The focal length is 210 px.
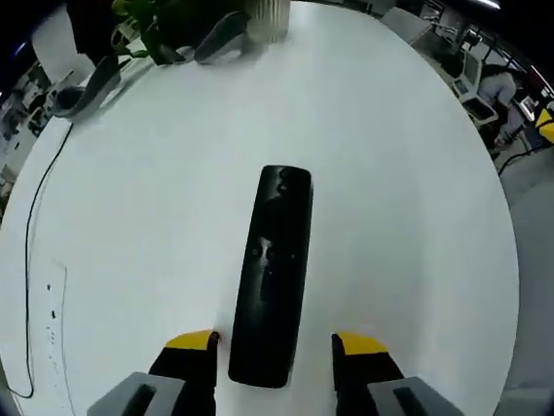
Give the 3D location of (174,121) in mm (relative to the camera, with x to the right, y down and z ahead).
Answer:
(-111, -98, 192)

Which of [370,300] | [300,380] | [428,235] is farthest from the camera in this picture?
[428,235]

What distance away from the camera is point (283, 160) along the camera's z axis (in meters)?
0.165

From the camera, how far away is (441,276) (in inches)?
4.89

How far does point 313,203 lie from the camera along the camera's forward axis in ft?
0.489

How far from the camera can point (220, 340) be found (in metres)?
0.108

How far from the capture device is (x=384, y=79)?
0.246 meters

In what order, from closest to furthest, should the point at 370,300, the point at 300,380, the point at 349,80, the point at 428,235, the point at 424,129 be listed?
the point at 300,380
the point at 370,300
the point at 428,235
the point at 424,129
the point at 349,80

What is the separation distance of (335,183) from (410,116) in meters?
0.170

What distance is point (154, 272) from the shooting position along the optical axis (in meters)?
0.126

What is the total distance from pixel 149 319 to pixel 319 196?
156 millimetres

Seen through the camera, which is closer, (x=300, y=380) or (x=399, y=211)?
(x=300, y=380)

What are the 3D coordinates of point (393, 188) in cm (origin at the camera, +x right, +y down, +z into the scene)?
(10.0, -1.9, 15.7)

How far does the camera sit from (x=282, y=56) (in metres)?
0.260

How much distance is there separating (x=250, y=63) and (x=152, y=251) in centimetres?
27.5

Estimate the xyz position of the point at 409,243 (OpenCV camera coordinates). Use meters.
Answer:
(0.105, 0.025, 0.137)

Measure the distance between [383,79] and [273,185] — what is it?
0.903 ft

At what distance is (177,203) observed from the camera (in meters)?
0.149

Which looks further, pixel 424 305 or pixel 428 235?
pixel 428 235

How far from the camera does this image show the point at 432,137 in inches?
7.61

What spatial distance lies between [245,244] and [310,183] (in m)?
0.062

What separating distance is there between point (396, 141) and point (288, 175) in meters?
0.133

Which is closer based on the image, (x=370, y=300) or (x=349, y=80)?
(x=370, y=300)
